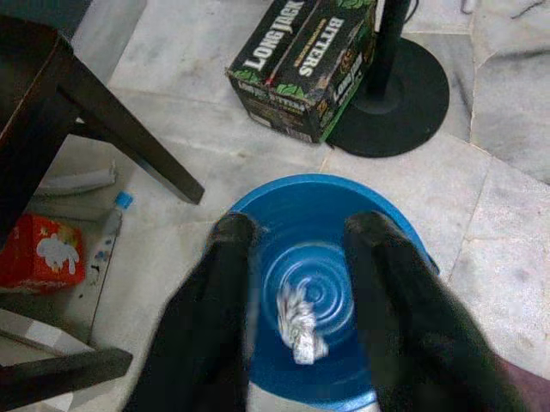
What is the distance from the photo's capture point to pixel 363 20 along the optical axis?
587 millimetres

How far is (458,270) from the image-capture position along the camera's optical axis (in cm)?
60.8

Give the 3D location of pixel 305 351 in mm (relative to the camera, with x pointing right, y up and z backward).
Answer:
(49, -224, -526)

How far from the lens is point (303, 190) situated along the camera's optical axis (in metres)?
0.455

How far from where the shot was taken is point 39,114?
1.055 ft

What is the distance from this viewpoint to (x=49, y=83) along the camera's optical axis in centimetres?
32.2

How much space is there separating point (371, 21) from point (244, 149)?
33.6 centimetres

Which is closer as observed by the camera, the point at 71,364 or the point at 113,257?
the point at 71,364

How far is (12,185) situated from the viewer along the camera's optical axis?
0.322m

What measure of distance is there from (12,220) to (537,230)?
76.5 centimetres

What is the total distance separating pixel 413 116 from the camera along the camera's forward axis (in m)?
0.682

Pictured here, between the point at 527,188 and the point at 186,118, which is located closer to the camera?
the point at 527,188

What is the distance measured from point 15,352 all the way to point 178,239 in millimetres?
310

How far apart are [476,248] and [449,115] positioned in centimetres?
26.4

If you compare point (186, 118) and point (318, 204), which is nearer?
point (318, 204)

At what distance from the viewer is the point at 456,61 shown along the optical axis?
2.357ft

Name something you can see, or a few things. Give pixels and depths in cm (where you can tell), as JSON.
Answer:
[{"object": "crumpled white wad", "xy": [299, 330], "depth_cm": 57.9}, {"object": "blue bucket", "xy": [259, 365]}]

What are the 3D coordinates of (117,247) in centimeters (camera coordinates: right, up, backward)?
(-31.9, -9.1, -71.7)
